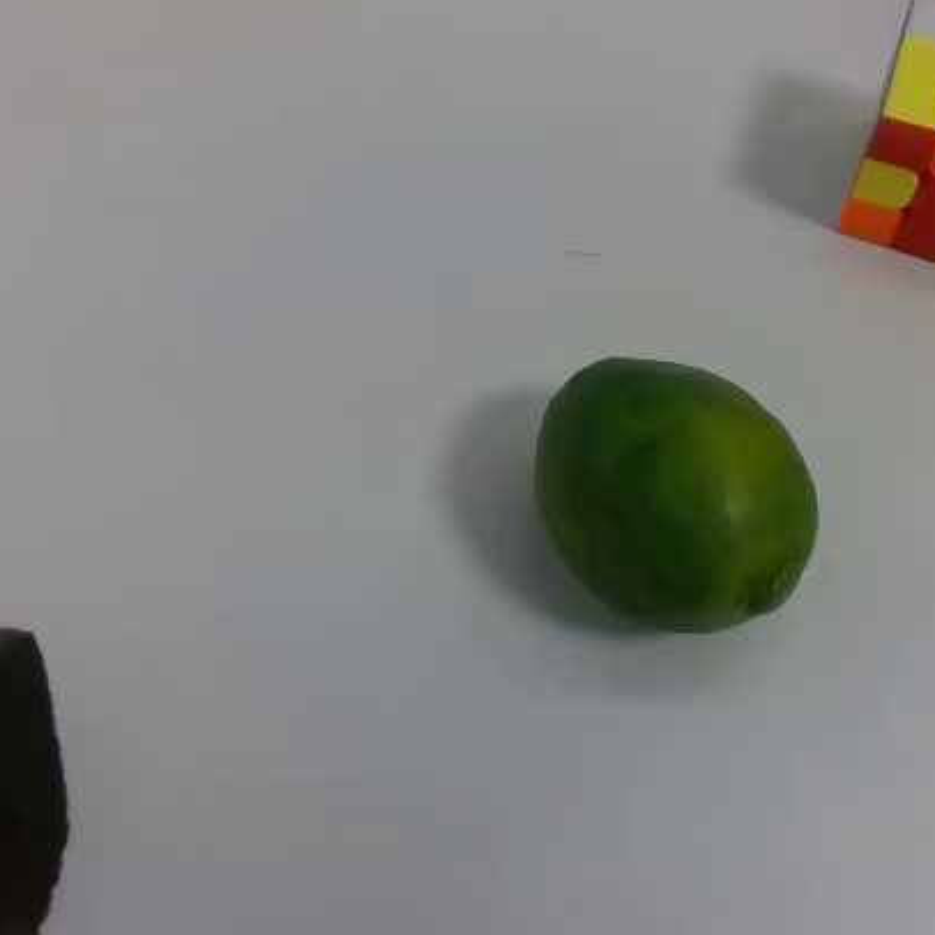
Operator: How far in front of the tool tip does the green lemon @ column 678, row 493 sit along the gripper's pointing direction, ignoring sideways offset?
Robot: 5.7 in.
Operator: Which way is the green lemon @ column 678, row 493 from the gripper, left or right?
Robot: Right.
